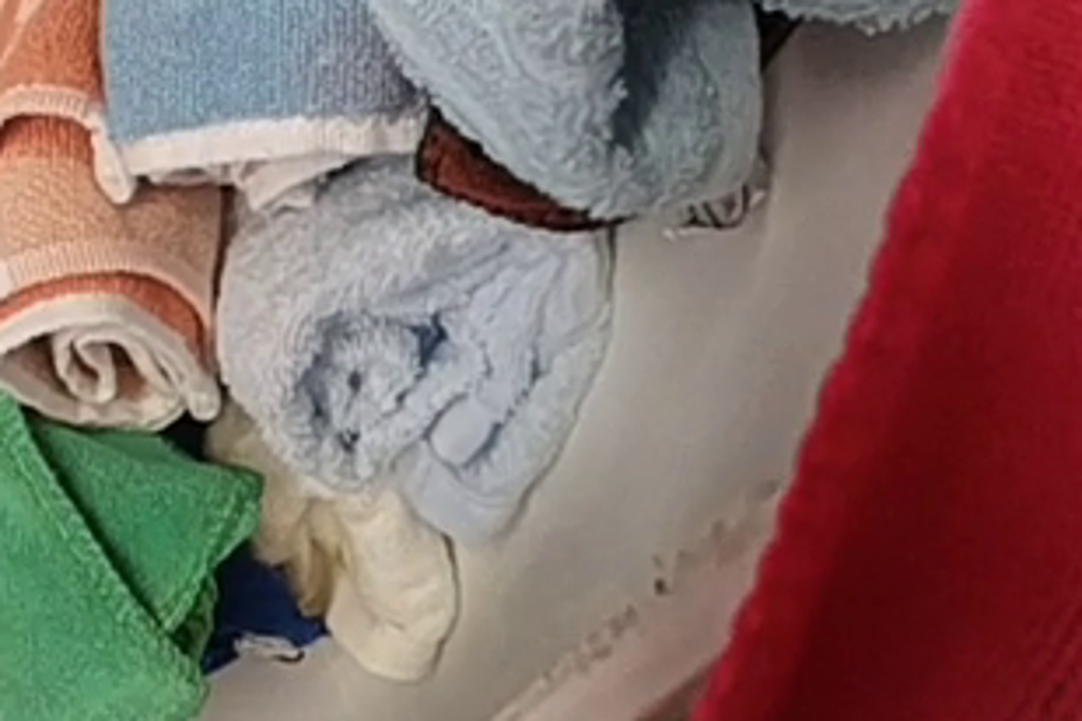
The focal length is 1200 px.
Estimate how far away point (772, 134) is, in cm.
20.2
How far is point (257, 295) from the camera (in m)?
0.214
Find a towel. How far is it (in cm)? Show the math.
Location: (411, 334)
Edge pixels: (225, 271), (574, 407)
Apparent span = √((574 - 225)² + (407 - 271)²) = 375 px
Real span ≈ 7.7 cm
Depth = focal length · real span / apparent span = 1200 · 7.7 / 375 = 24.6 cm
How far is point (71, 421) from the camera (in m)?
0.225
